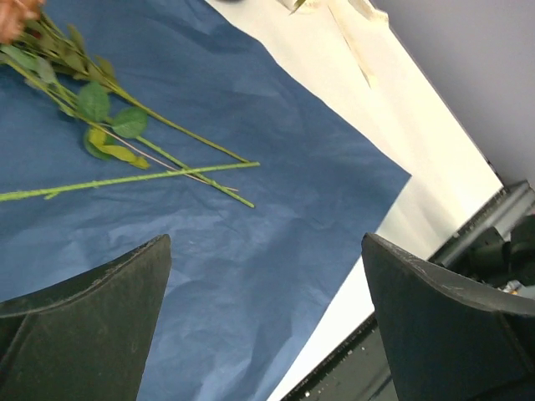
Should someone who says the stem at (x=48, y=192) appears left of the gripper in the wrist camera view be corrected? No.
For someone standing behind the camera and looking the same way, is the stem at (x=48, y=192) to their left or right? Left.
